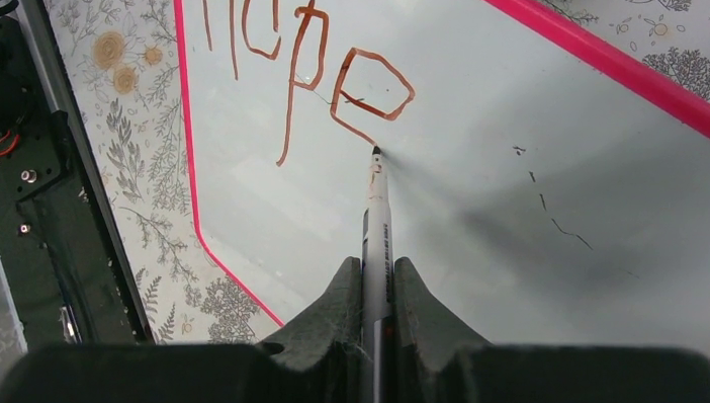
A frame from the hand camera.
Give me the depth of the slim white marker at pixel (376,214).
A. 22.8 cm
B. 15.2 cm
C. 34.0 cm
D. 50.9 cm
B.

I want the one farther from the camera, the spot at pixel (554,122) or the spot at pixel (7,248).
A. the spot at pixel (554,122)
B. the spot at pixel (7,248)
B.

I'd like to know the distance between the slim white marker at pixel (376,214) and the spot at pixel (334,395).
A. 18.4 cm
B. 70.9 cm
C. 36.1 cm
D. 9.4 cm
D.

How much distance separates the camera from the spot at pixel (334,395)?
A. 6.2 cm
B. 4.4 cm
A.

How far is the spot at pixel (7,248) to the spot at pixel (408,336)?
A. 54.0 cm
B. 114.4 cm
C. 242.0 cm
D. 511.9 cm
A.

Which one's further back, the spot at pixel (235,52) or the spot at pixel (146,264)?
A. the spot at pixel (146,264)
B. the spot at pixel (235,52)
A.

Roughly how far is the spot at pixel (235,52) from the spot at pixel (146,264) in the actual scene?
A. 7.6 cm
B. 18.5 cm
C. 28.8 cm
D. 11.9 cm
C.

For this image, determine the depth of the spot at pixel (240,259).
A. 73.5 cm
B. 35.1 cm
B.

